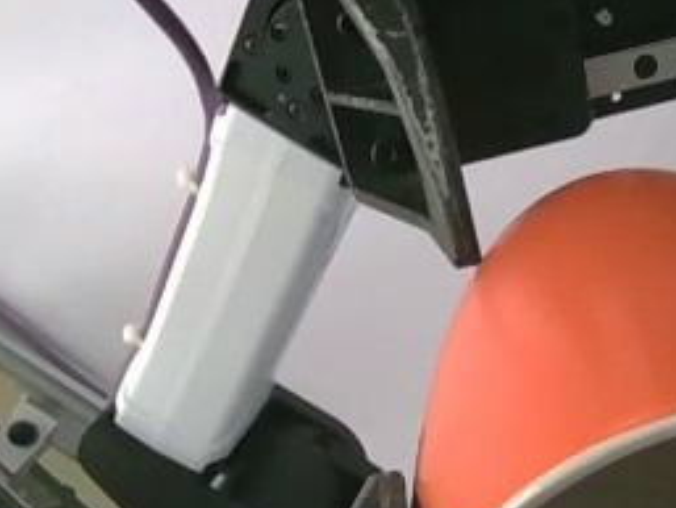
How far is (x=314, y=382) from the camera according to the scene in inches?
33.15

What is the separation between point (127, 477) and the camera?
47.9cm

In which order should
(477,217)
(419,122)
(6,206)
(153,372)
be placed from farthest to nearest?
(6,206), (477,217), (153,372), (419,122)

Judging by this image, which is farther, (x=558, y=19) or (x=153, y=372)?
(x=153, y=372)

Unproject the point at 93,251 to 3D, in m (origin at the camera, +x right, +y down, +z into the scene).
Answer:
(-0.195, 0.000, 0.862)

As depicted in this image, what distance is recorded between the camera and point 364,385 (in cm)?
82.9

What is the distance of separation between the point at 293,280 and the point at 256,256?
0.018 metres

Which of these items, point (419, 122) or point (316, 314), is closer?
point (419, 122)

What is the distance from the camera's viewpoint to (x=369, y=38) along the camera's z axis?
19.8 cm

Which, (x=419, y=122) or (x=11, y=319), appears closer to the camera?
(x=419, y=122)

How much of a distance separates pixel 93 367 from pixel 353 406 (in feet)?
0.770

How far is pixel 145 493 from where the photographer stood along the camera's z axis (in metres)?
0.479

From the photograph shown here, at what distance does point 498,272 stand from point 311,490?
343mm

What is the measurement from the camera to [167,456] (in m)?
0.475

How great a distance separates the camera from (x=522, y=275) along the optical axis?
15.4cm

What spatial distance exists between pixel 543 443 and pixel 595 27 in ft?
0.566

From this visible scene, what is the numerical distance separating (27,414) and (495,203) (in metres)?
0.448

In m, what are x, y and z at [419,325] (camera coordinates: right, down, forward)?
(0.064, 0.056, 0.793)

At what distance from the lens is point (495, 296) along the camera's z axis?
0.155 m

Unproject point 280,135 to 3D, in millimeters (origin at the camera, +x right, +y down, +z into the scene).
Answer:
(-20, -41, 378)

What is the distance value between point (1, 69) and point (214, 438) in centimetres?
46.3

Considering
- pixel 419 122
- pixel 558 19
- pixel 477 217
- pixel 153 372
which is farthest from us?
pixel 477 217

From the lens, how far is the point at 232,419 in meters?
0.466
